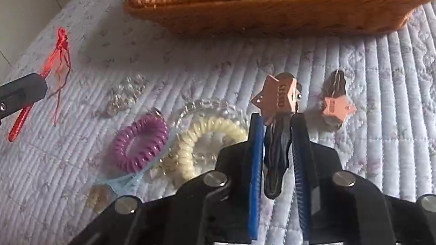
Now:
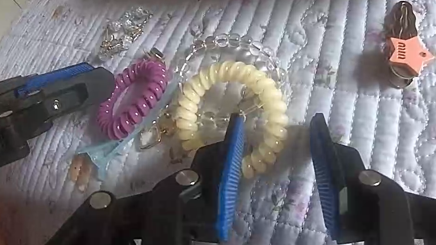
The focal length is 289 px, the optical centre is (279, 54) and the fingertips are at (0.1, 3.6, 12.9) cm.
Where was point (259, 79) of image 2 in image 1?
[235, 129]
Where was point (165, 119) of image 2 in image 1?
[168, 159]
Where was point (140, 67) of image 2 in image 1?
[145, 122]
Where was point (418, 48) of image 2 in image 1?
[344, 104]
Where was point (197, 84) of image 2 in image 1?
[192, 133]
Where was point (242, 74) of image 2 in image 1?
[223, 126]
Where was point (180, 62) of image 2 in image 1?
[176, 118]
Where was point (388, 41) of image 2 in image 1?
[324, 100]
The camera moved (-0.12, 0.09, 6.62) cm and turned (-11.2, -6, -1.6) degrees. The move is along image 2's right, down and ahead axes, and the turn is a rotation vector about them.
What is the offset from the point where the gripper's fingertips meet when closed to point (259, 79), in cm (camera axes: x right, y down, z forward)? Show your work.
Same point in image 1: (235, 129)
Lens distortion: small
With the camera's turn undone = (235, 129) rotated by (11.2, 6, 1.6) degrees = (265, 70)
Parallax in y = 70 - 79 = -9 px, too small to triangulate
Estimated depth ~ 13.2 cm
Right of the camera = (x - centre x) * depth / focal length = (259 - 279) * 13.2 / 289 = -0.9 cm
Down from the camera = (y - centre y) * depth / focal length = (79 - 54) * 13.2 / 289 = 1.1 cm
From the fingertips = (right, down, depth) - fingertips = (-0.9, 1.1, 13.2) - (0.1, 3.6, 12.9) = (-1.0, -2.5, 0.3) cm
Between the fingers? no
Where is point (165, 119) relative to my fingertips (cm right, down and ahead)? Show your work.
Same point in image 1: (168, 159)
Lens distortion: too large to triangulate
Estimated depth ~ 14.5 cm
Right of the camera ~ -6.2 cm
Down from the camera ~ 3.5 cm
From the fingertips = (right, down, depth) - fingertips = (-6.2, 3.5, 14.5) - (0.1, 3.6, 12.9) = (-6.3, -0.1, 1.6) cm
Between the fingers? no
